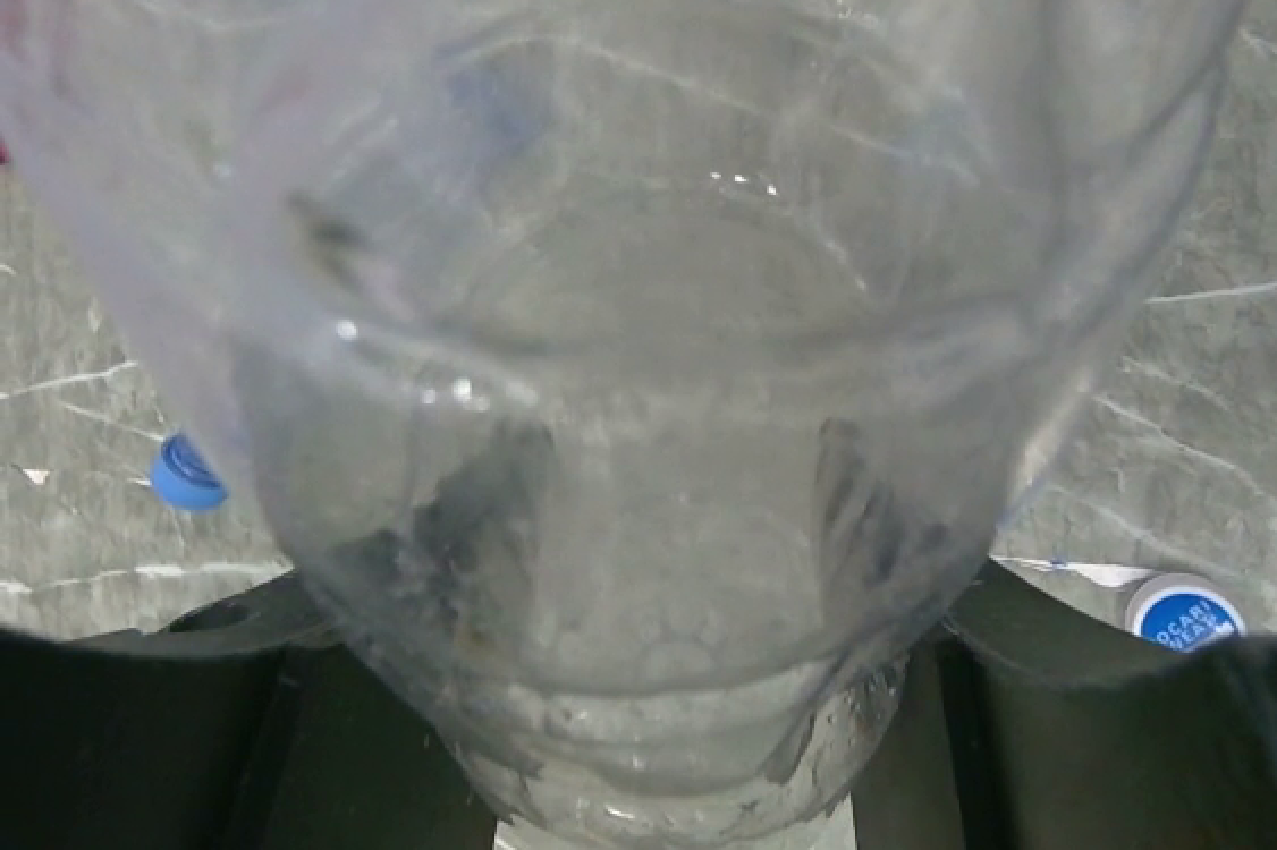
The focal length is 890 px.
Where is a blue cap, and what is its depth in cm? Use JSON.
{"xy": [184, 481], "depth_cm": 36.4}
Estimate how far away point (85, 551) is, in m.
0.431
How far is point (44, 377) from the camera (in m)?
0.447
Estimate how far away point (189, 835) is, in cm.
5.7
